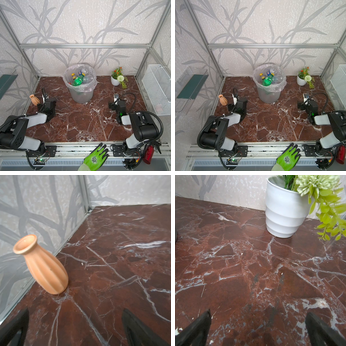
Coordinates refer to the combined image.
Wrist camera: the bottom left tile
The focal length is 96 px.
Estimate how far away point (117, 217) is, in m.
0.336
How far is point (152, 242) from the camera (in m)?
0.231
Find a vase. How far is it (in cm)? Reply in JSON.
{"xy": [45, 268], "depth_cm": 16.1}
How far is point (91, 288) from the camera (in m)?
0.207
